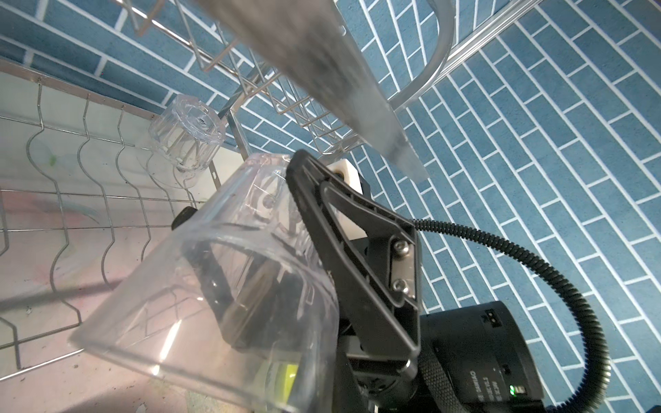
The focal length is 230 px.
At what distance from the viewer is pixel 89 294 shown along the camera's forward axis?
0.246 metres

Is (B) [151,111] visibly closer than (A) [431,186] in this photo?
Yes

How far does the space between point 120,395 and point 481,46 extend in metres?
0.920

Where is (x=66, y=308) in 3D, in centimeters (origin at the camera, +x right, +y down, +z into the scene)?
(-25.3, 7.5, 22.9)

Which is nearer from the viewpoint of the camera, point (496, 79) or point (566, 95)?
point (566, 95)

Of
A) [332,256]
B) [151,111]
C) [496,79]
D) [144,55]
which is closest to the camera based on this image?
[332,256]

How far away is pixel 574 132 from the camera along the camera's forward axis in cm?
50.5

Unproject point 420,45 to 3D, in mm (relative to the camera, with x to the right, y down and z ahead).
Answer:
(235, -399, 552)

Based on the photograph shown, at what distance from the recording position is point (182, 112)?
0.887 ft

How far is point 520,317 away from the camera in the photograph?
543 millimetres

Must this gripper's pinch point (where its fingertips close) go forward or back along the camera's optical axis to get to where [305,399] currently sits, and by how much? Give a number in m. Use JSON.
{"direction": "back", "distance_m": 0.026}

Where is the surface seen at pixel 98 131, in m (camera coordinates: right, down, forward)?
(-0.317, -0.126, 0.329)

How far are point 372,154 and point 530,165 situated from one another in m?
0.387

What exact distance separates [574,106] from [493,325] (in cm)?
64.7

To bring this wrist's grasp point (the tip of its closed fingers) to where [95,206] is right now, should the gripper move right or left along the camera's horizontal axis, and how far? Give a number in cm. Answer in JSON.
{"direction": "left", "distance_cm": 27.9}

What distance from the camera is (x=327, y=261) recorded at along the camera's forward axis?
0.097 metres

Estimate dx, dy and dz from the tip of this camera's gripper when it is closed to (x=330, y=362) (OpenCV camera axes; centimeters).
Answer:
(0.4, -0.2, -0.4)

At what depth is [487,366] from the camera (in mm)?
132

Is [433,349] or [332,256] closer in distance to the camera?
[332,256]

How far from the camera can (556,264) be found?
1.685 ft

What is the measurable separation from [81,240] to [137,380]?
159mm

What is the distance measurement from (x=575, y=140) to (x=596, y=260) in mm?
240

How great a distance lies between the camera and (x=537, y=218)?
53.2cm

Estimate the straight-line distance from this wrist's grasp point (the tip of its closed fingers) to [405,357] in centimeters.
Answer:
3.6

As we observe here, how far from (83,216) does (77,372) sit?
0.515 ft

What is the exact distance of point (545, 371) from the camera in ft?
1.698

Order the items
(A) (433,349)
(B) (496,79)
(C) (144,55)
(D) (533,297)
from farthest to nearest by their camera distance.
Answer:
(B) (496,79)
(D) (533,297)
(C) (144,55)
(A) (433,349)
